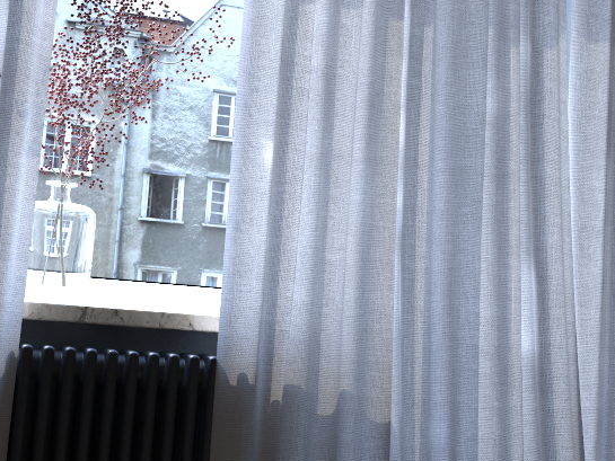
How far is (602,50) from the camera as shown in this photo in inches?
104

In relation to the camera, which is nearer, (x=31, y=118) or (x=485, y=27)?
(x=31, y=118)

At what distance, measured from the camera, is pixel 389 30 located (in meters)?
2.40

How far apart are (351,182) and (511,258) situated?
43 cm

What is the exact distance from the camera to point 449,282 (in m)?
2.43

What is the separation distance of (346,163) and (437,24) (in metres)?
0.45

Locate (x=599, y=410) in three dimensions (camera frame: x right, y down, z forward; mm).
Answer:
(732, 451, 2556)

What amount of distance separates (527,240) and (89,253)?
1.07m

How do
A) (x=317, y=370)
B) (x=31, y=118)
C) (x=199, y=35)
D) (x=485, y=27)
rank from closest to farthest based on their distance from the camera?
(x=31, y=118), (x=317, y=370), (x=485, y=27), (x=199, y=35)

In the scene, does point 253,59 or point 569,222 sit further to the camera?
point 569,222

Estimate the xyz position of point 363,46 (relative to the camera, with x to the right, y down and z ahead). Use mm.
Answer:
(137, -448, 2426)

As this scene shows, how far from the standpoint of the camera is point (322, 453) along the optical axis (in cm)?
226

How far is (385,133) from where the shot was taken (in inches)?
93.4

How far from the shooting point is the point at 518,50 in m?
2.49

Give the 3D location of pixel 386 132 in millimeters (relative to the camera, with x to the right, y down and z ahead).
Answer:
(187, -233, 2372)

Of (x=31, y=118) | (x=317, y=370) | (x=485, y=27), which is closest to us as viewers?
(x=31, y=118)

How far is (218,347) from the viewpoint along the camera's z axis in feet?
7.44

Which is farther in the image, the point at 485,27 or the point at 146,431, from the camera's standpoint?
the point at 485,27

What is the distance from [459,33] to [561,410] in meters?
0.95

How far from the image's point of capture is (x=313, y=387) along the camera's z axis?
2284mm

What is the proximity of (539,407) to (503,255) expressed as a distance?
0.37 metres

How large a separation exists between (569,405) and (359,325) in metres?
0.56

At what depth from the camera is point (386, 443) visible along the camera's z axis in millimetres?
2310
